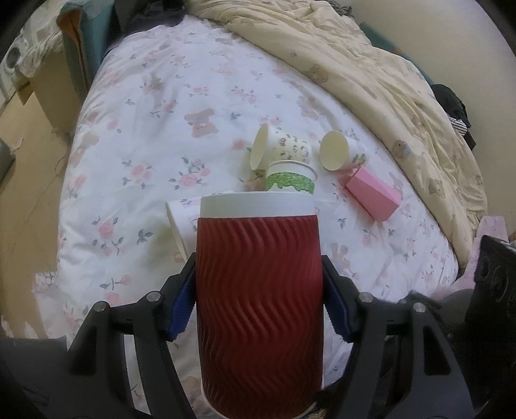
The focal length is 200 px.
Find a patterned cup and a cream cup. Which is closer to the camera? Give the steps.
Patterned cup: pixel (285, 175), depth ≈ 22.9 cm
Cream cup: pixel (339, 151), depth ≈ 30.4 cm
Compare the depths: 22.9 < 30.4
Closer: patterned cup
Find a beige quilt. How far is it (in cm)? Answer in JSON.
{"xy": [382, 88], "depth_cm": 47.8}
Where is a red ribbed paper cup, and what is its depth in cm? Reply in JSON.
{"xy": [258, 271], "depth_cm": 7.4}
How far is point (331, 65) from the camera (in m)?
0.40
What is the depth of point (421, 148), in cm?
39.7
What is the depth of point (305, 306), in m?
0.08
